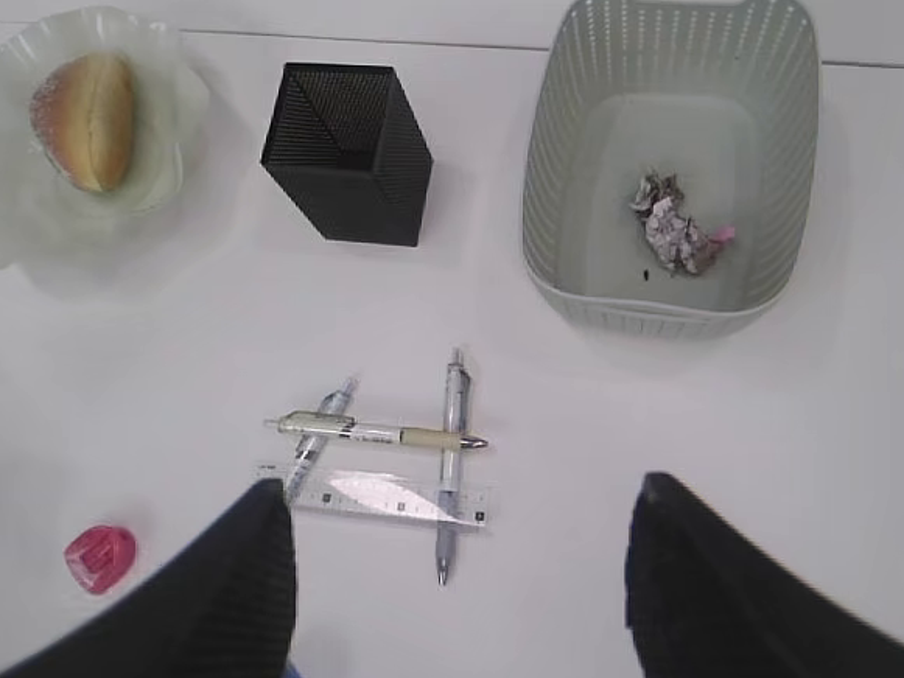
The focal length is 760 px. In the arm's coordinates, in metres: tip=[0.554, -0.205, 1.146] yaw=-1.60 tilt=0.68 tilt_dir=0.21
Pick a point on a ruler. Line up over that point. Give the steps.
Ruler: at (389, 498)
Spot straight below the gripper: (557, 511)
Gap right in the image ~ -0.106 m
Gap up in the image ~ 0.010 m
Image right, in the arm's axes = (cos(yaw), sin(yaw)) = (cos(-1.60), sin(-1.60)) = (-0.029, -1.000)
Image up, in the arm's axes = (-sin(yaw), cos(yaw)) = (1.000, -0.029)
Move = gap right * image right + gap up * image up = -0.106 * (-0.029, -1.000) + 0.010 * (1.000, -0.029) = (0.013, 0.106) m
Goal = tip + move = (0.554, -0.205) + (0.013, 0.106) = (0.567, -0.099) m
Distance to move = sqrt(0.013**2 + 0.106**2) = 0.107 m
Lined up before the move (within 0.02 m)? 0.107 >= 0.02, so no
